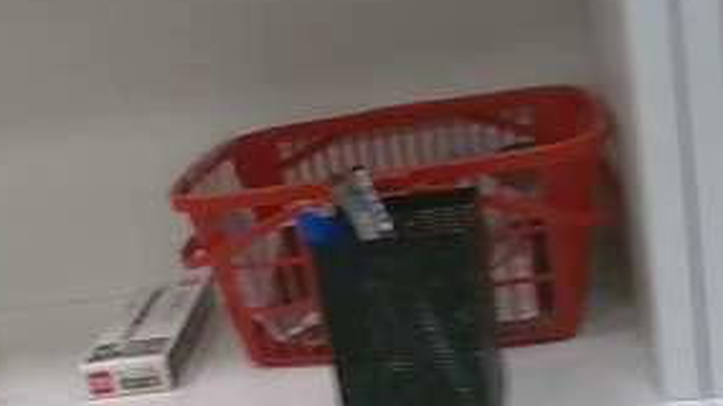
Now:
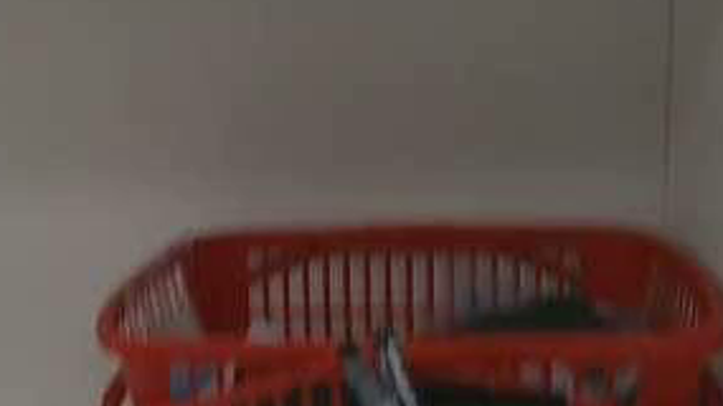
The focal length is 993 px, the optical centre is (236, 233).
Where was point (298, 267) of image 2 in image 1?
[318, 148]
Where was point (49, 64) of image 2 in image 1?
[114, 21]
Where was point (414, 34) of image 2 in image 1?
out of view
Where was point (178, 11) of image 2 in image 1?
out of view
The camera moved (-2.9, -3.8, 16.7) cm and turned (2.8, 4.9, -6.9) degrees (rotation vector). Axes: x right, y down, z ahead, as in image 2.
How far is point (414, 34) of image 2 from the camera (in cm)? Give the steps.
Same point in image 1: out of view, so can't triangulate
Estimated depth ≈ 49.2 cm
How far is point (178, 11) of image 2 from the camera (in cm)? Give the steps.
Same point in image 1: out of view, so can't triangulate
Estimated depth ≈ 51.1 cm
